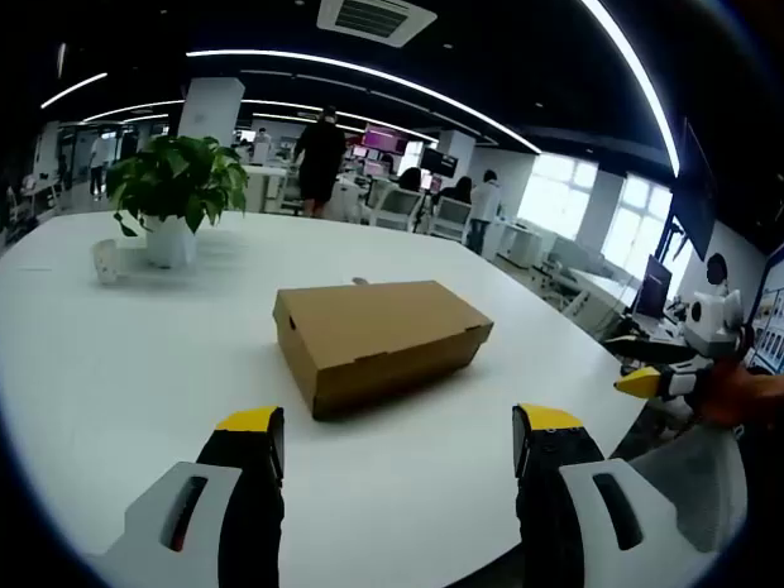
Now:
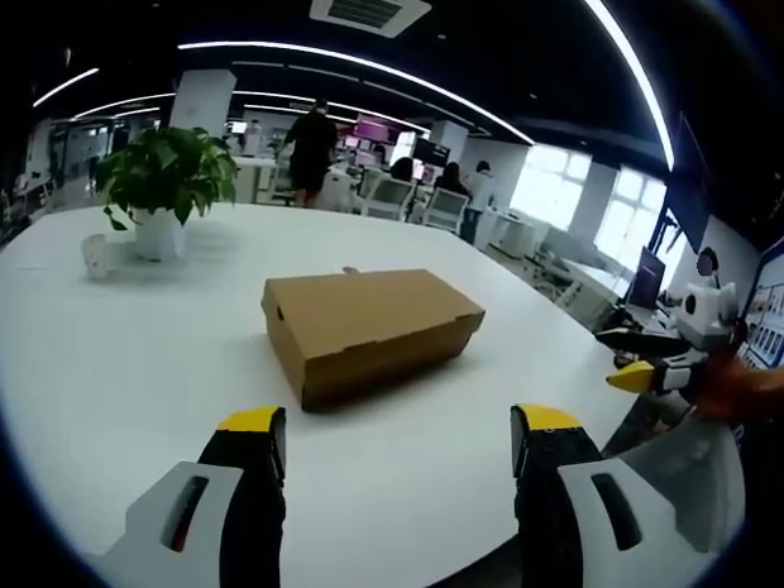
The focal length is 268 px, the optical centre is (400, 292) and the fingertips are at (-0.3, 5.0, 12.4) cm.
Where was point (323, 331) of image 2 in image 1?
[335, 342]
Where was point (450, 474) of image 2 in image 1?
[456, 482]
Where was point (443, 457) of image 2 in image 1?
[449, 465]
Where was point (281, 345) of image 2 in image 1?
[292, 355]
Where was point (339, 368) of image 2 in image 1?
[351, 379]
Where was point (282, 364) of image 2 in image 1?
[293, 374]
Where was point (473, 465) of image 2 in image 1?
[479, 474]
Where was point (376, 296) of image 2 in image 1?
[386, 307]
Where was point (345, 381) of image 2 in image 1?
[356, 391]
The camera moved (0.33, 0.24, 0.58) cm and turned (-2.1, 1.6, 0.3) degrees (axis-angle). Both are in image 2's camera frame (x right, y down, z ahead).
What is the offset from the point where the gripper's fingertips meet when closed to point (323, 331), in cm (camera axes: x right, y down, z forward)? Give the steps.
Match in image 1: (335, 342)
Lens distortion: small
With the camera's turn undone = (335, 342) rotated by (2.1, -1.6, -0.3) degrees = (328, 333)
Disparity in x = 328 - 323 = 5 px, too small to triangulate
Depth: about 26.8 cm
Right of the camera: about -8.0 cm
Down from the camera: about 4.1 cm
From the fingertips = (right, down, depth) - fingertips = (-8.0, 4.1, 26.8) - (-0.3, 5.0, 12.4) = (-7.7, -0.9, 14.4) cm
Is that point where the fingertips would close? no
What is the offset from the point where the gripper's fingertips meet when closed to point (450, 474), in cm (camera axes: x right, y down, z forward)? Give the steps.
Match in image 1: (456, 482)
Lens distortion: too large to triangulate
Depth: about 24.2 cm
Right of the camera: about 5.5 cm
Down from the camera: about 20.2 cm
From the fingertips = (right, down, depth) - fingertips = (5.5, 20.2, 24.2) - (-0.3, 5.0, 12.4) = (5.8, 15.2, 11.8) cm
Is that point where the fingertips would close? no
